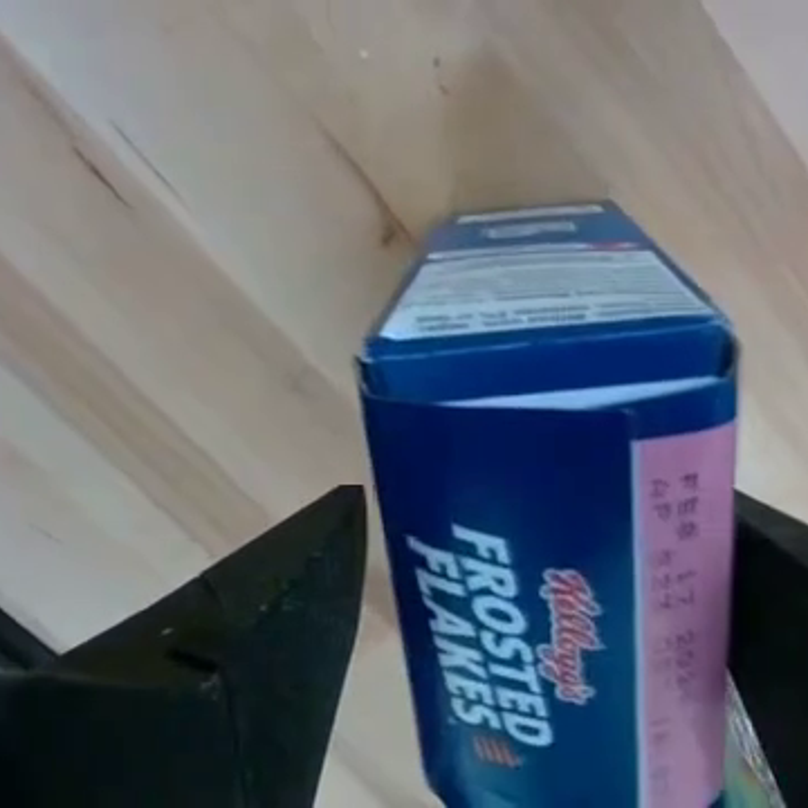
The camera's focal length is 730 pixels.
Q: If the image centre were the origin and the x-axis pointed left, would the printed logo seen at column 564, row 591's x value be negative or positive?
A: Negative.
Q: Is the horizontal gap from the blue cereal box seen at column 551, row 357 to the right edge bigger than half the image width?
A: No.
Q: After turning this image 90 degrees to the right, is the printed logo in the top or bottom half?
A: Bottom.
